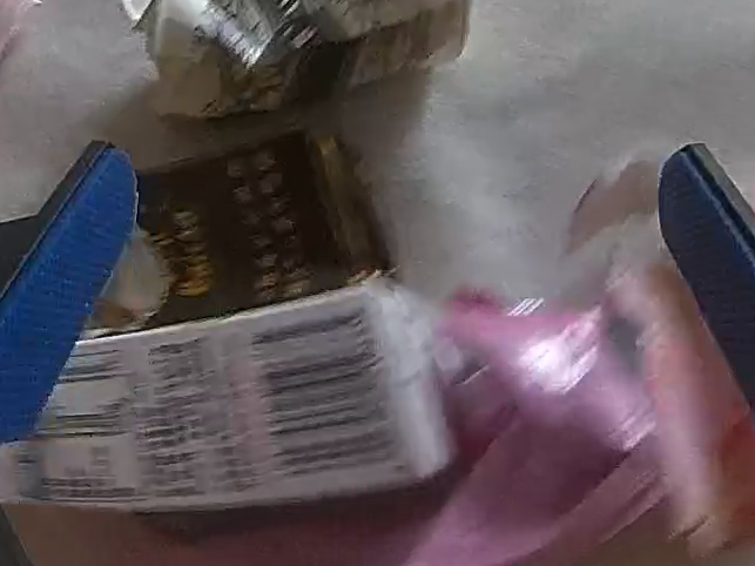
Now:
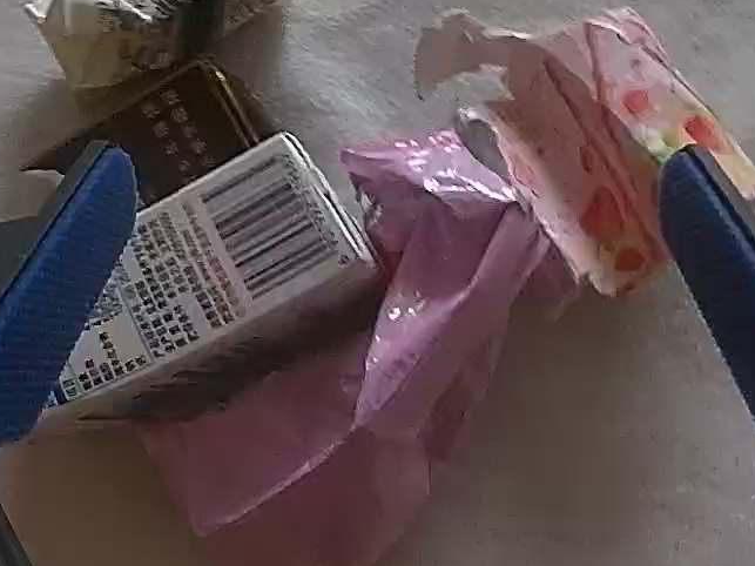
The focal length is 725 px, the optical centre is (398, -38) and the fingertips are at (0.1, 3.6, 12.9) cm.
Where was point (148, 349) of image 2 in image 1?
[146, 483]
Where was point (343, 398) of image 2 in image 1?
out of view
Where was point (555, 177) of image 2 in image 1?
[701, 391]
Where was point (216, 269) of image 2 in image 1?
[246, 428]
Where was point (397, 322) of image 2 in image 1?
[447, 548]
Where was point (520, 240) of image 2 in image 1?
[620, 498]
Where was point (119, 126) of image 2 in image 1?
[191, 174]
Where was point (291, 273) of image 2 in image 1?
[334, 462]
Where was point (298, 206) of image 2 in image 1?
[364, 386]
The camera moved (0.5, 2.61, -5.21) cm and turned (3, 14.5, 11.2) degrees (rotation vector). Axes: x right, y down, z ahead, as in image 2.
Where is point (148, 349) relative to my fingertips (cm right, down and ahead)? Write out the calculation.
In image 1: (146, 483)
Lens distortion: too large to triangulate
Depth ≈ 13.7 cm
Right of the camera ≈ -5.5 cm
Down from the camera ≈ 8.6 cm
Offset = (right, down, depth) − fingertips = (-5.5, 8.6, 13.7) − (0.1, 3.6, 12.9) = (-5.6, 5.0, 0.8) cm
Between the fingers? no
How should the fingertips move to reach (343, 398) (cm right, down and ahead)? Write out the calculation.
In image 1: out of view, so can't triangulate
Depth ≈ 14.2 cm
Right of the camera ≈ -1.2 cm
Down from the camera ≈ 9.9 cm
Offset = (right, down, depth) − fingertips = (-1.2, 9.9, 14.2) − (0.1, 3.6, 12.9) = (-1.3, 6.3, 1.3) cm
Between the fingers? no
